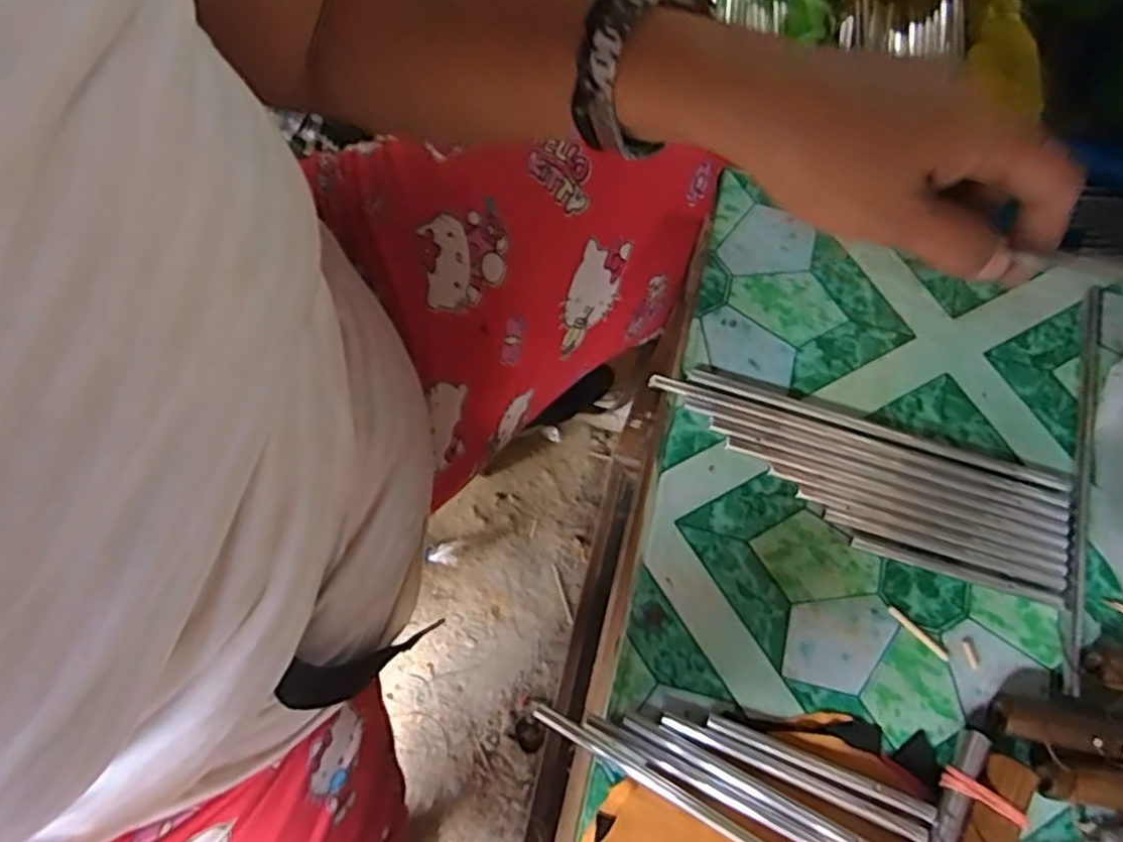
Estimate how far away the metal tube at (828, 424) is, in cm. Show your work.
Endpoints: (663, 379), (1068, 491)
Real size: about 20.0 cm
Size in the image = sqrt((1068 - 663)^2 + (491 - 379)^2) = 420 px
Focal length: about 740 px
Depth = focal length * real size / size in the image = 740 * 20.0 / 420 = 35.2 cm
